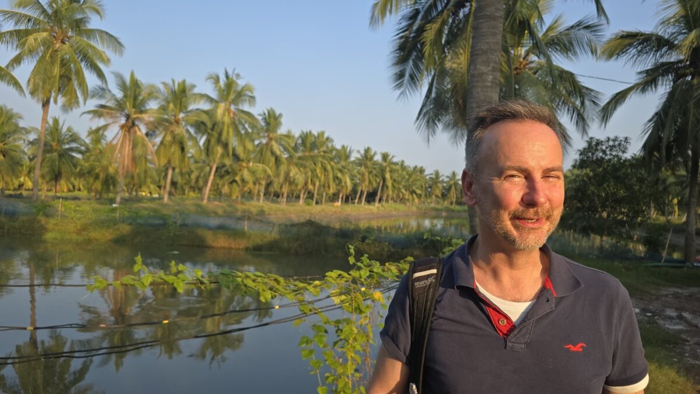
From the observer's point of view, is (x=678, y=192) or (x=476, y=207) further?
(x=678, y=192)

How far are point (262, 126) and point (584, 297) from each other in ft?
135

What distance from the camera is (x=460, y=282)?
138 centimetres

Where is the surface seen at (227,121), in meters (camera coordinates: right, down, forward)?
(-8.52, -5.28, 32.75)

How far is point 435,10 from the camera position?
859 cm

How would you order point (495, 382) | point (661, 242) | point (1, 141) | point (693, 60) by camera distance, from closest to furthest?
1. point (495, 382)
2. point (693, 60)
3. point (661, 242)
4. point (1, 141)

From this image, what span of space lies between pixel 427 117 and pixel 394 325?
405 inches

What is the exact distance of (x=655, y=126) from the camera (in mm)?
14438

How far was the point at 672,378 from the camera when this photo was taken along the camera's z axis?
207 inches

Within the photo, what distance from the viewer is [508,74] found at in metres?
9.97

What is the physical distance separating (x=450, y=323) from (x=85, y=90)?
25.5m

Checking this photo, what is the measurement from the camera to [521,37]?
33.2 ft

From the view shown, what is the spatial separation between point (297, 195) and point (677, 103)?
6450 cm

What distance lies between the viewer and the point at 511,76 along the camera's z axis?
325 inches

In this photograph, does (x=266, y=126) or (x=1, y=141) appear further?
(x=266, y=126)

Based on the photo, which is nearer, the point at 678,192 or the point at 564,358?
the point at 564,358

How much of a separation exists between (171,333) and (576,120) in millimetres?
12203

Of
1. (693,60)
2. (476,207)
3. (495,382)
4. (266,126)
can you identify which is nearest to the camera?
(495,382)

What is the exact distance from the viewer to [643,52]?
14477 mm

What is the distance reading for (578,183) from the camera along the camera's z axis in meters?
16.0

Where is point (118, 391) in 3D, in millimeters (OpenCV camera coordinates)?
(-2828, 2376, 5730)

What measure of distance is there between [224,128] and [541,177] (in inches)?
1290

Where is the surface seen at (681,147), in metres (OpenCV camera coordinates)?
(9.93, -1.49, 14.08)
